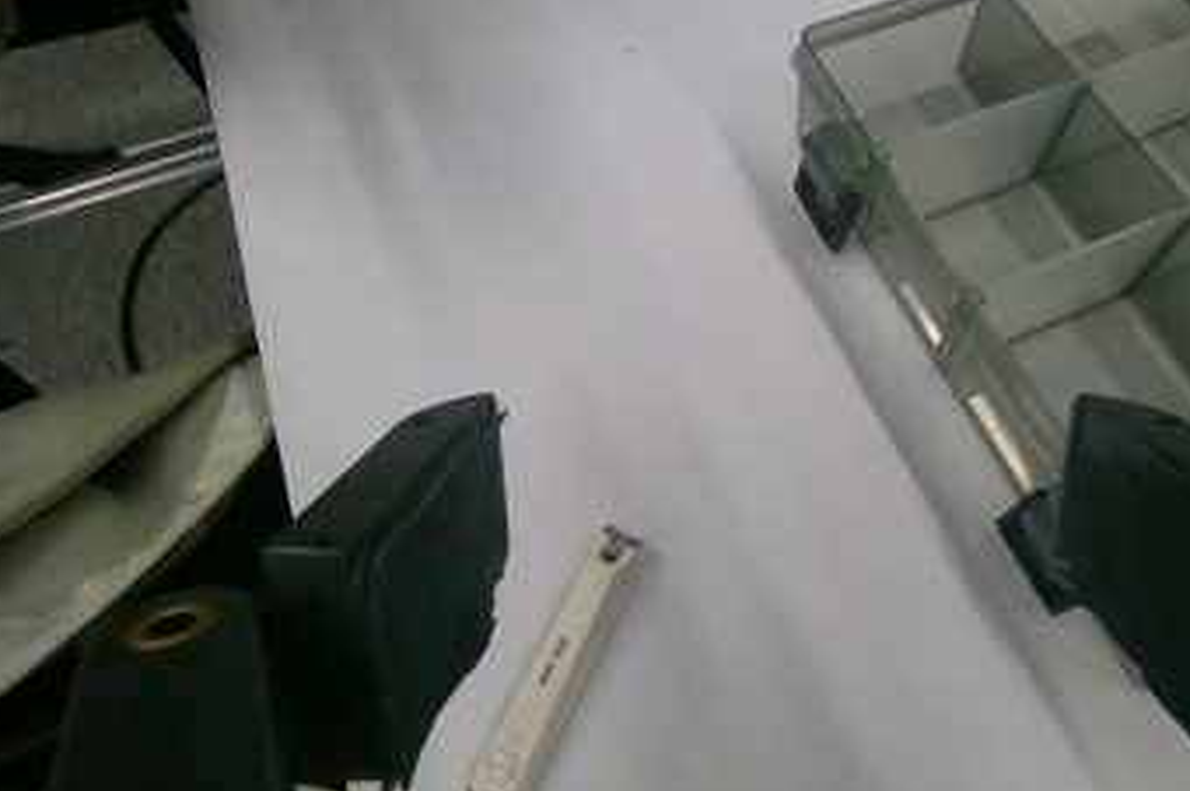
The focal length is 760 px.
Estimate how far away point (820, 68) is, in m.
0.212
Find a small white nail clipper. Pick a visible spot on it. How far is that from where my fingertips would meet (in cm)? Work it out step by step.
Where the fingertips would meet: at (772, 432), depth ≈ 11.2 cm
Small white nail clipper: at (554, 670), depth ≈ 17.4 cm
Forward = object depth - fingertip depth = 17.4 - 11.2 = 6.2 cm
Right of the fingertips ≈ -4.5 cm
Down from the fingertips ≈ 5.8 cm
Straight-line distance = √(forward² + right² + down²) = √(6.2² + (-4.5)² + 5.8²) = 9.6 cm
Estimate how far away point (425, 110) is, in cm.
26.2
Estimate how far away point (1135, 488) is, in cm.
7.5
